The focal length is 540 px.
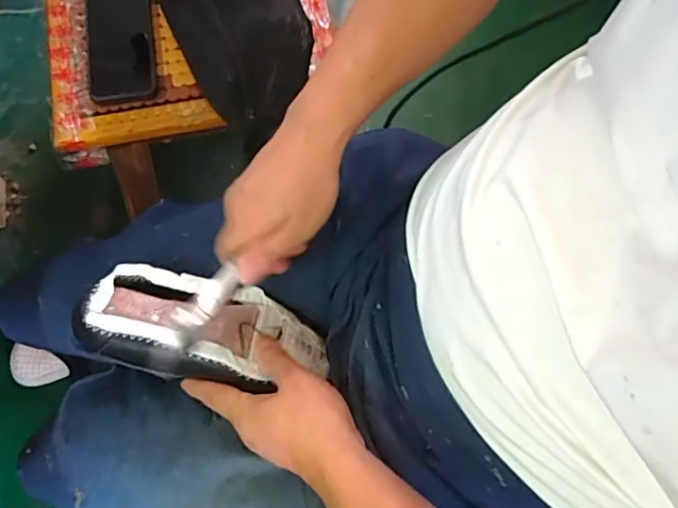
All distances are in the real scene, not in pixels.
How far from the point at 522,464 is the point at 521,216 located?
0.454 feet

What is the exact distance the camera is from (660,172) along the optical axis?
10.65 inches

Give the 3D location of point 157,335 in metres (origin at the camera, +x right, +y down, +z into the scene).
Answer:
(-0.149, 0.066, 0.421)

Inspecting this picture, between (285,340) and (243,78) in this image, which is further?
(243,78)

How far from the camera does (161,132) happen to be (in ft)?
1.97

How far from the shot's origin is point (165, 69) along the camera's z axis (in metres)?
0.61

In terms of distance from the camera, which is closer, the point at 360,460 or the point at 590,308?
the point at 590,308

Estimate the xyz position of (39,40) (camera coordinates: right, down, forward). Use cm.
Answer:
(-68.9, -49.2, 113.2)

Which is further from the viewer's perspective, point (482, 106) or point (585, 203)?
point (482, 106)

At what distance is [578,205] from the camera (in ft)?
0.97

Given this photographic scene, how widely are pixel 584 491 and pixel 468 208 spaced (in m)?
0.16

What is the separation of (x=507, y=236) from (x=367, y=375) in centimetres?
17.0

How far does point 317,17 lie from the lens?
0.66 m

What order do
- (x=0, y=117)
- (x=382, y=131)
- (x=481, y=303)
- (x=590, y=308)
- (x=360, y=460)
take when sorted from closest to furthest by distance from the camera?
(x=590, y=308), (x=481, y=303), (x=360, y=460), (x=382, y=131), (x=0, y=117)

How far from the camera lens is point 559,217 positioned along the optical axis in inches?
11.66

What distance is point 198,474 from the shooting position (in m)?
0.43

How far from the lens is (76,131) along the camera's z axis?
579 mm

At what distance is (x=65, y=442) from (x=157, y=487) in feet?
0.35

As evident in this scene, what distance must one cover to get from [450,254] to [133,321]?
251 millimetres

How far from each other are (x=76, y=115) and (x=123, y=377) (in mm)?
310

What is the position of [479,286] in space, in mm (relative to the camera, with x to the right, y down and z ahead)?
(75, 18, 319)

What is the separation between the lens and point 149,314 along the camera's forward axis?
432 mm

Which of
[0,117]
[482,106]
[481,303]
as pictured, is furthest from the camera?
[0,117]
